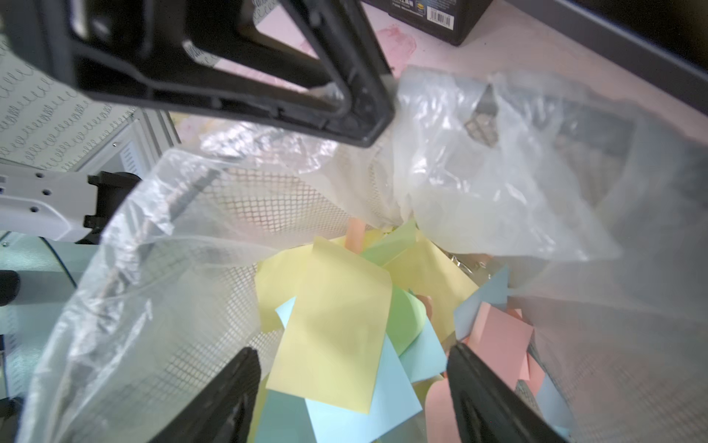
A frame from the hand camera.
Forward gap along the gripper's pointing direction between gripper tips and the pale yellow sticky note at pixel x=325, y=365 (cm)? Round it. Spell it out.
two centimetres

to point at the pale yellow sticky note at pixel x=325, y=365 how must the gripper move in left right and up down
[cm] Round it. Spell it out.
left: one centimetre, down: three centimetres

